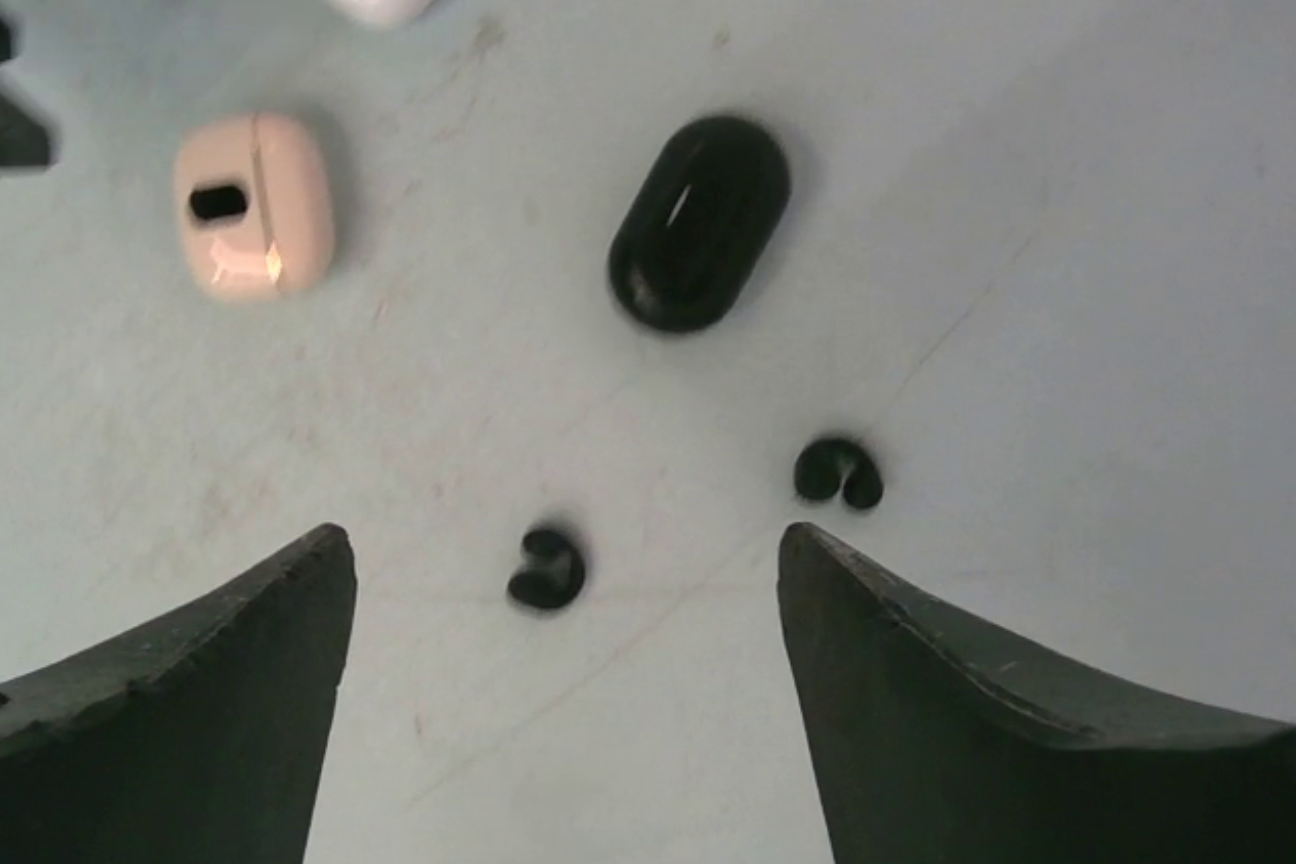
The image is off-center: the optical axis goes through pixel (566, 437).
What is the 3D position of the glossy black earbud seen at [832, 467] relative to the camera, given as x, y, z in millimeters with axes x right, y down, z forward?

(78, 9, 259)

